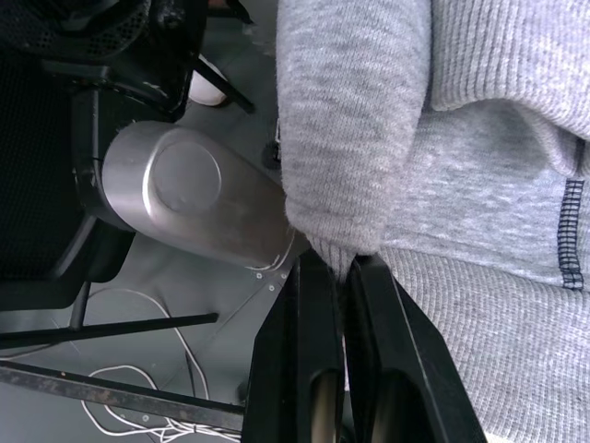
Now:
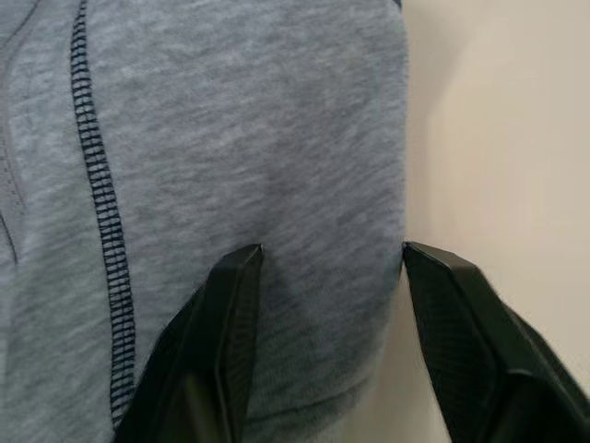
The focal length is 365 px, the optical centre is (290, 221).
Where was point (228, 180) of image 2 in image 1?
out of view
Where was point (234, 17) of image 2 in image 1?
out of view
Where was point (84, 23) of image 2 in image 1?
out of view
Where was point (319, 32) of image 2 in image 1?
out of view
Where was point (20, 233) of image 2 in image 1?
out of view
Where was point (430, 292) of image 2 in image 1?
on the gripper
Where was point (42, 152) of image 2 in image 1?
out of view
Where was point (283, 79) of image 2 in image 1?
out of view
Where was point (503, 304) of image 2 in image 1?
on the gripper
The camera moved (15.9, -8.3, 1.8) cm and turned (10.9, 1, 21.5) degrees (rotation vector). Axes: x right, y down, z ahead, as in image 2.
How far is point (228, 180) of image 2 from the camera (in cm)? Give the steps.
In image 1: out of view, so can't triangulate
Estimated depth ≈ 9.3 cm
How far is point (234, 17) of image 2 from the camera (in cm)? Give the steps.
In image 1: out of view, so can't triangulate
Estimated depth ≈ 9.2 cm
